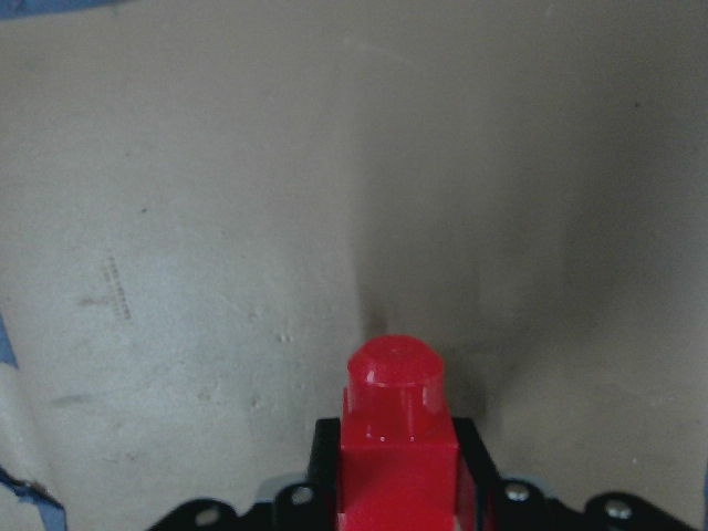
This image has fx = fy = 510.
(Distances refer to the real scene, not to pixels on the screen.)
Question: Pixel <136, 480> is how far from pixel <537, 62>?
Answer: 18.7 centimeters

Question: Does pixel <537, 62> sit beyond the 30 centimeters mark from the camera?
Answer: No

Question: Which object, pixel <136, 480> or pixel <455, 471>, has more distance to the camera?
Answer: Pixel <136, 480>

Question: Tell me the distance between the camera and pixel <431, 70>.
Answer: 13.8 centimeters

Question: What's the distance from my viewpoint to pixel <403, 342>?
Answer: 15.0 centimeters

